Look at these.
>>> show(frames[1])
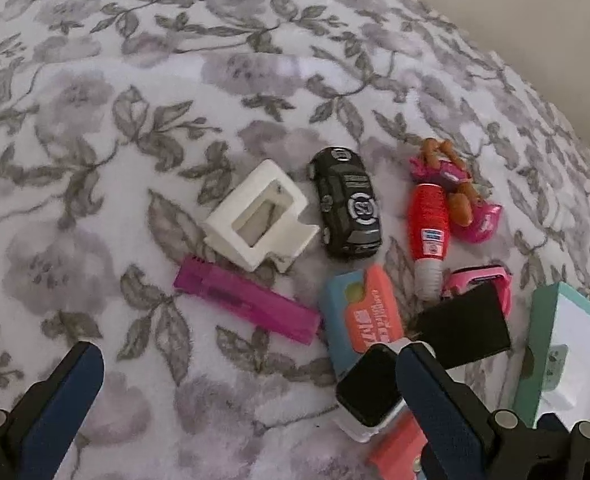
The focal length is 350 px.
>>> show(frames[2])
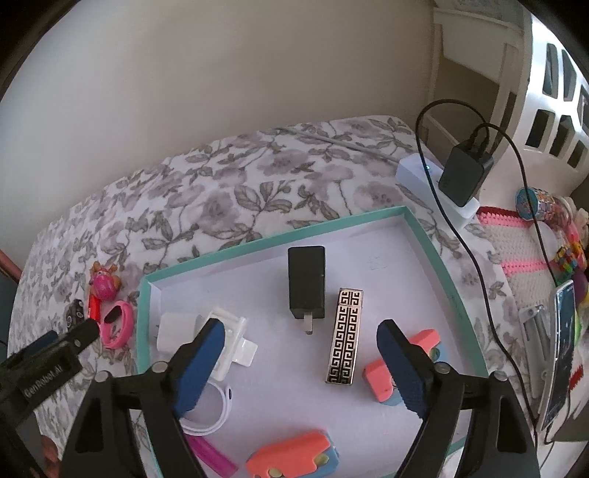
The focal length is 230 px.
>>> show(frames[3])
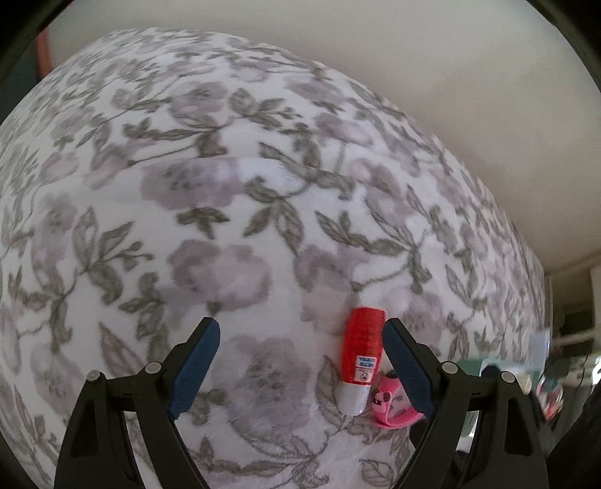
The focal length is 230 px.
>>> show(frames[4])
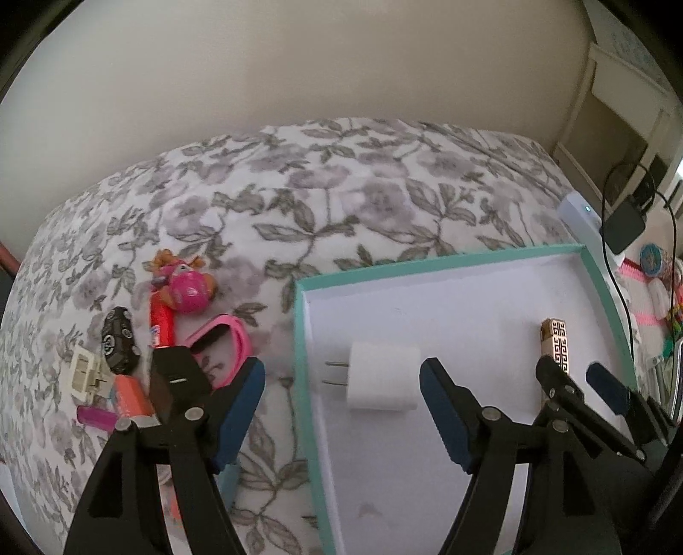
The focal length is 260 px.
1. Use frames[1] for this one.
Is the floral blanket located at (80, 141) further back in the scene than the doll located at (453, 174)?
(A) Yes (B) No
B
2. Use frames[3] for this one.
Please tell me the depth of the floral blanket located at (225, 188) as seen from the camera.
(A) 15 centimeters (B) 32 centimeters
A
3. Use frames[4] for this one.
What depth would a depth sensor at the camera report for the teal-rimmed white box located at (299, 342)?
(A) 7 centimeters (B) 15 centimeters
B
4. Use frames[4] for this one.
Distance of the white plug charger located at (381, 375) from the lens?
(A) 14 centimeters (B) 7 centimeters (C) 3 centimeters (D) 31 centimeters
A
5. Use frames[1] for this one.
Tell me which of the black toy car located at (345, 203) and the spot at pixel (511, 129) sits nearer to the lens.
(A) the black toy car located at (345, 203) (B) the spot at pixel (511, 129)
A
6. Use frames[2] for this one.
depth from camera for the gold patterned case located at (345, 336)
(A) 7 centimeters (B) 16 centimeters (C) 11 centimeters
B
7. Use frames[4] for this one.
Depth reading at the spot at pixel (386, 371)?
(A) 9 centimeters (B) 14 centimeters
B
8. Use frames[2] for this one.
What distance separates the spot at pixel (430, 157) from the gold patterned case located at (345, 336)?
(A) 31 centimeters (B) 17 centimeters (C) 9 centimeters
A
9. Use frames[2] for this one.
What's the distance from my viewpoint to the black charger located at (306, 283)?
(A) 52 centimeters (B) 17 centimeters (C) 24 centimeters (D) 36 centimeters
B
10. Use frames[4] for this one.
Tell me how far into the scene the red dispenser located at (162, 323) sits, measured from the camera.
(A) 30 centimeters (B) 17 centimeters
B
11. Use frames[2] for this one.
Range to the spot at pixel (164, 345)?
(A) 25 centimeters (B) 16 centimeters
B
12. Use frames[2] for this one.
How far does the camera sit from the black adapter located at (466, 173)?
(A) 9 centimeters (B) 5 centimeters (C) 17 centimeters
C
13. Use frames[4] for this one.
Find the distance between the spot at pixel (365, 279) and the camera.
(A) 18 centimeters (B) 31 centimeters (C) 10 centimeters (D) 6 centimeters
A
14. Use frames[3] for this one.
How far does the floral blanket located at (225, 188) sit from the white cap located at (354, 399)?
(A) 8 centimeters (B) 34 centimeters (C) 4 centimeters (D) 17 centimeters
D
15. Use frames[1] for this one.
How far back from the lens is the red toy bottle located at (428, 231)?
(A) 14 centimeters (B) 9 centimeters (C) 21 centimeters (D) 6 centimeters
C
